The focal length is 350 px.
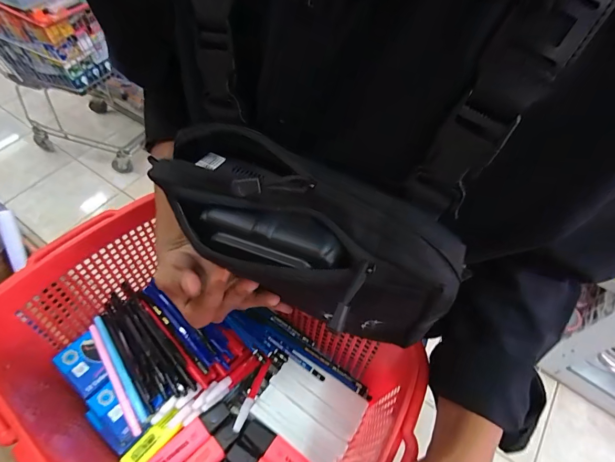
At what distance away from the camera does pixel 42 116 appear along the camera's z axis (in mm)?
1835

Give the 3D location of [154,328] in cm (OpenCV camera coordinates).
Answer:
(-18.9, 12.1, 43.6)

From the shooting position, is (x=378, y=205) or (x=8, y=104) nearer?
(x=378, y=205)

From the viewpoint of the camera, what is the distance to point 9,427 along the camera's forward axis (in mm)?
281

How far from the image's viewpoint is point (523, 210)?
22.9 cm

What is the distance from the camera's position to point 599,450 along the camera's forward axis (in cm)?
109.9

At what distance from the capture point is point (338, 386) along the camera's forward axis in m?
0.432

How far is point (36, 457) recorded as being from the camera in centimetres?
27.0

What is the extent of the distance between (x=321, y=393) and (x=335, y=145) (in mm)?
318

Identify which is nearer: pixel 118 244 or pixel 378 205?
pixel 378 205

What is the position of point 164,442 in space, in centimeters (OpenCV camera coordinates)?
(-15.8, 23.4, 39.0)

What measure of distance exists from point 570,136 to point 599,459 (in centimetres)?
140.0

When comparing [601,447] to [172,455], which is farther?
[601,447]

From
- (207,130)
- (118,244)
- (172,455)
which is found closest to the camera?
(207,130)

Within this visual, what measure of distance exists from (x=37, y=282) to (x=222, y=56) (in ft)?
1.044

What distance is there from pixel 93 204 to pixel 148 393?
1588mm

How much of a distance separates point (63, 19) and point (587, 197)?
1.628m

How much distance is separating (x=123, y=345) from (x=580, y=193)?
0.474 m

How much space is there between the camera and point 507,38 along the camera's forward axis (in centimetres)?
17.1

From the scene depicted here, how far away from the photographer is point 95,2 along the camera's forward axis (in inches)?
11.11

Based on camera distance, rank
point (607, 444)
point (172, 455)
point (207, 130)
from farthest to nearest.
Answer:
point (607, 444), point (172, 455), point (207, 130)

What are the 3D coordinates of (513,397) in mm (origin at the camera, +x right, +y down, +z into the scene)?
(152, 123, 260)

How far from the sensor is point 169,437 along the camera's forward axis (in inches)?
15.46
